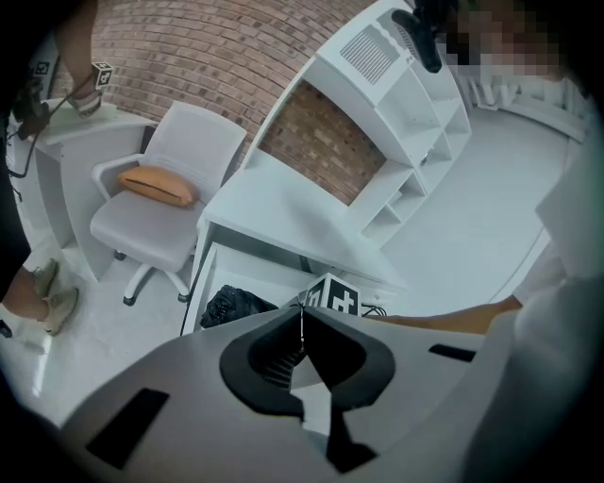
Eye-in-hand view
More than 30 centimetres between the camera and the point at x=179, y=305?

Yes.

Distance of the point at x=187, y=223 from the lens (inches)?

Its depth is about 21.0 inches.

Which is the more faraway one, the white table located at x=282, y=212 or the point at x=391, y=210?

It's the point at x=391, y=210.

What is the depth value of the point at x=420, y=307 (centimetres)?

75.1 centimetres, roughly.

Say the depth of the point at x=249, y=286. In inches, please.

Approximately 15.0 inches.

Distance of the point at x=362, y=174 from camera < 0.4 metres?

No.

